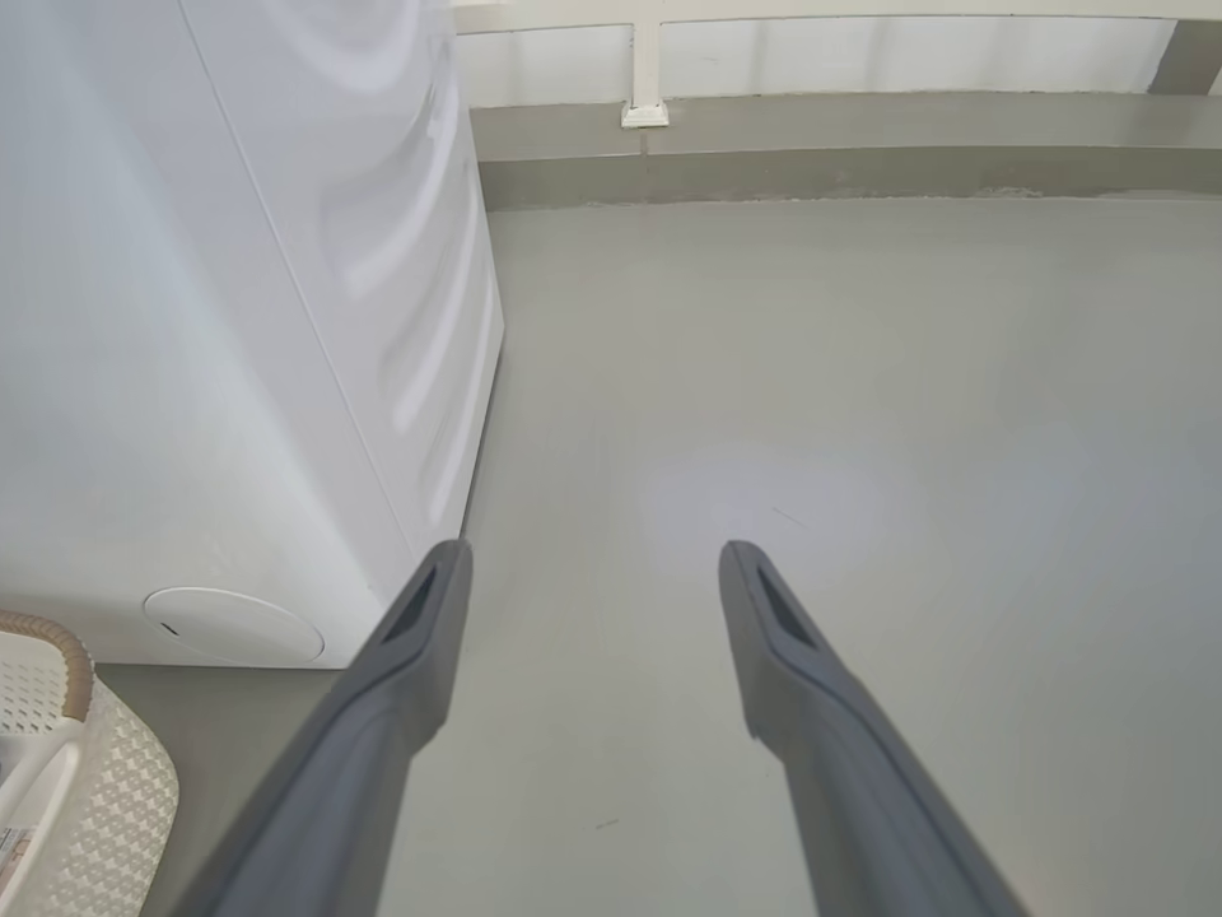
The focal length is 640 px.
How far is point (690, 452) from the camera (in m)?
0.579
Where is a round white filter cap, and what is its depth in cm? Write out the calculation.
Pixel: (233, 624)
Edges: (143, 607), (321, 651)
Span in the image = sqrt((321 - 143)**2 + (651 - 607)**2) = 183 px
Physical span ~ 10.5 cm
Depth = focal length * physical span / span in the image = 640 * 10.5 / 183 = 36.7 cm
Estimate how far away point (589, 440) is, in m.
0.600
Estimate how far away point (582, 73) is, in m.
0.962
